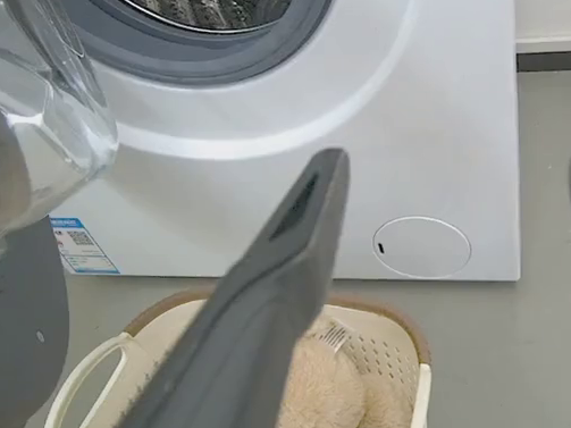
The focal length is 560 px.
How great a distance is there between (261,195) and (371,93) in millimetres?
192

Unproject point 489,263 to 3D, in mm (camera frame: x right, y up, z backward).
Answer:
(230, -61, -625)

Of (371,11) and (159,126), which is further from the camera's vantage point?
(159,126)

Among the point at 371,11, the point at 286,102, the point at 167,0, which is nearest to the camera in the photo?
the point at 371,11

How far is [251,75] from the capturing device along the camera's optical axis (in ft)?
1.806

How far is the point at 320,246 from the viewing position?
9.4cm

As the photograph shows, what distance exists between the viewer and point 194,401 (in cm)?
7.2

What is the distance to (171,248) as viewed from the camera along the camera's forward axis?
30.20 inches

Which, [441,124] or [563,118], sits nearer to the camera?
[441,124]

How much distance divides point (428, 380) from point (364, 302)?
103mm

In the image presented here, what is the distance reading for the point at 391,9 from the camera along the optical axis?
1.484 ft

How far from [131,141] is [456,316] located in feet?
1.351

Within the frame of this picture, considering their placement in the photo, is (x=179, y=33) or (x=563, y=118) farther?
(x=563, y=118)

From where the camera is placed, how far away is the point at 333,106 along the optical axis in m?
0.544

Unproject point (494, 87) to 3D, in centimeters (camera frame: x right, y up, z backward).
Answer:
(17.6, 10.8, -45.4)

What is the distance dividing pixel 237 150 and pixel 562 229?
0.431 meters

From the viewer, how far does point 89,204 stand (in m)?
0.746

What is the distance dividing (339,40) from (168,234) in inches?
14.04

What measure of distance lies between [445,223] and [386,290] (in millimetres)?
157

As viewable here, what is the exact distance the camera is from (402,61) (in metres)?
0.465

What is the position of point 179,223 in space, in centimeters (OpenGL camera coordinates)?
(-11.9, -0.8, -72.6)

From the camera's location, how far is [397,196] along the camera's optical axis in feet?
1.922

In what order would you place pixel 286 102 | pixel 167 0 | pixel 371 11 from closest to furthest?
pixel 371 11, pixel 286 102, pixel 167 0
